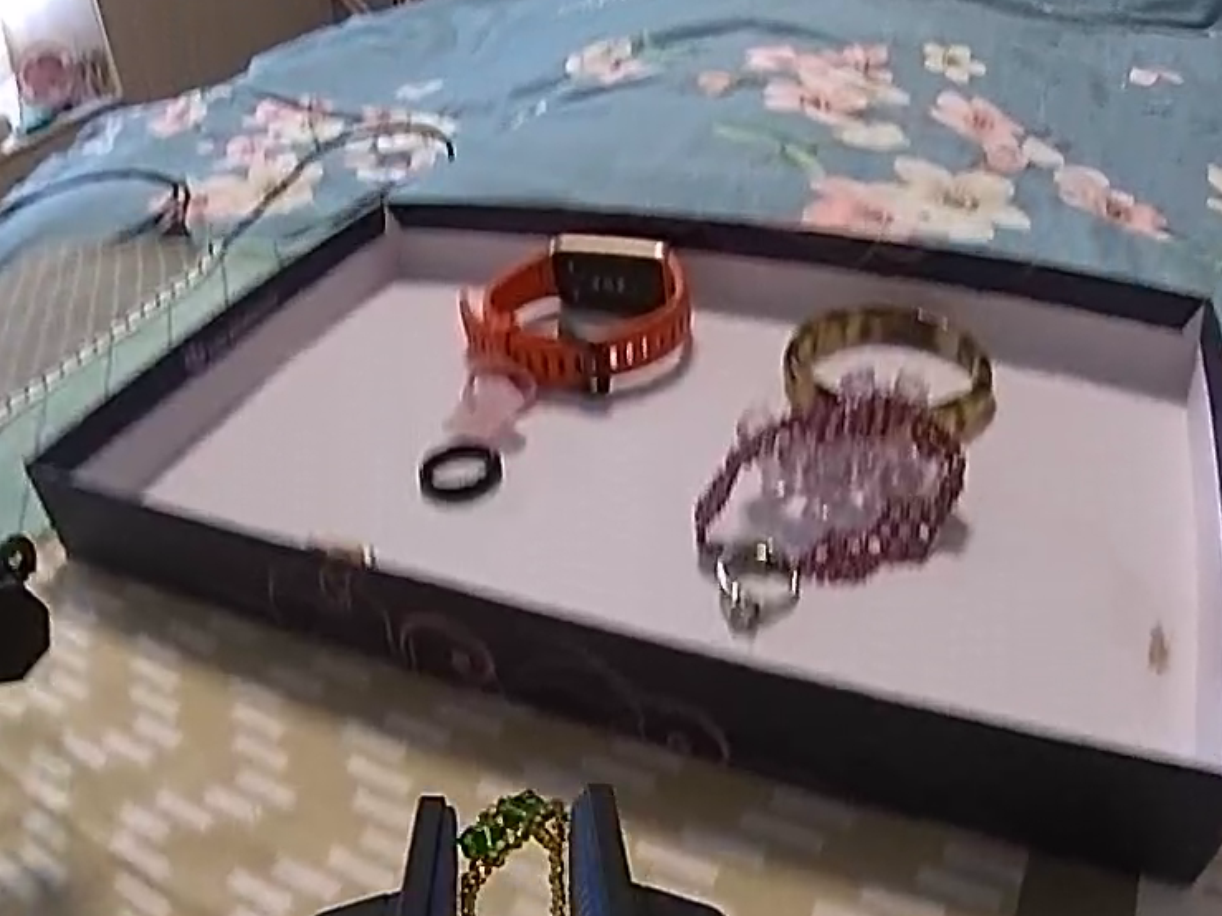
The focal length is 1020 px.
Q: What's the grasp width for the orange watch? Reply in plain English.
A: The orange watch is roughly 2.8 in across.
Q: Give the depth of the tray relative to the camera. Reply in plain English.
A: The camera sees the tray at a depth of 7.4 in.
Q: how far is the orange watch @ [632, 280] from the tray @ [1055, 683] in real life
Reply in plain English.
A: The orange watch @ [632, 280] lies at a distance from the tray @ [1055, 683] of about 7.4 in.
